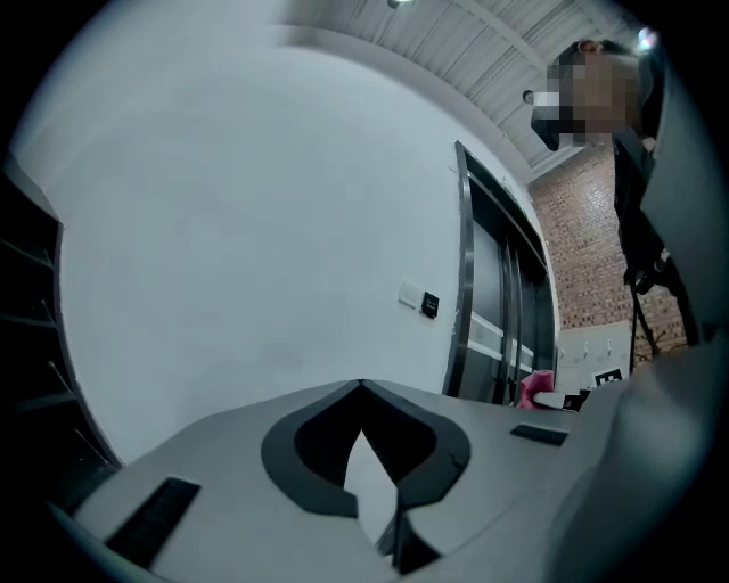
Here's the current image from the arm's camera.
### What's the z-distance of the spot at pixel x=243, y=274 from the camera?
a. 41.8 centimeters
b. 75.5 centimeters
a.

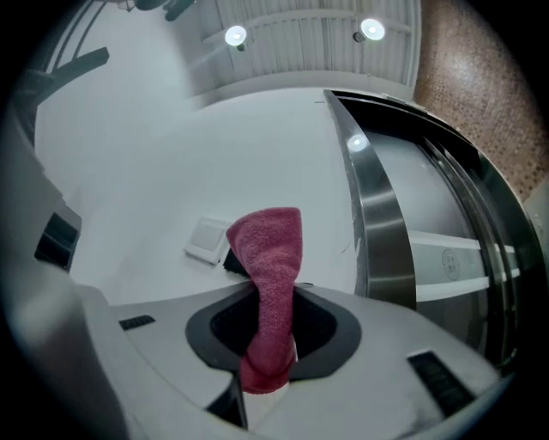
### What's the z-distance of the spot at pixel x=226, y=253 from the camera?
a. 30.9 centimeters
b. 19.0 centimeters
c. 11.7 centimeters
b.

